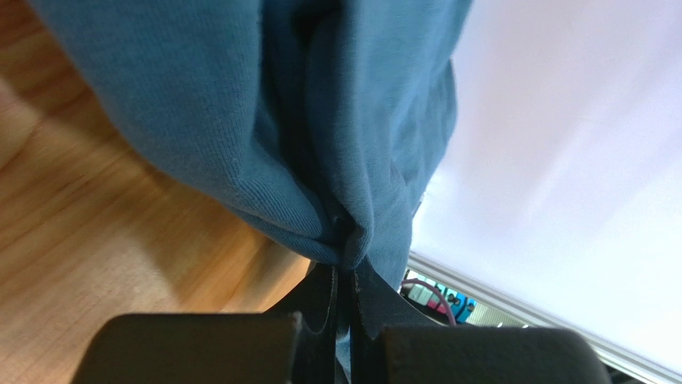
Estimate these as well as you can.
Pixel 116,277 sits 9.6 cm from the camera.
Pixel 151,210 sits 9.8 cm from the camera.
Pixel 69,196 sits 7.5 cm from the camera.
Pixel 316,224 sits 10.8 cm from the camera.
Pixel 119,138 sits 8.1 cm from the camera.
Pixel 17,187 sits 6.6 cm from the camera.
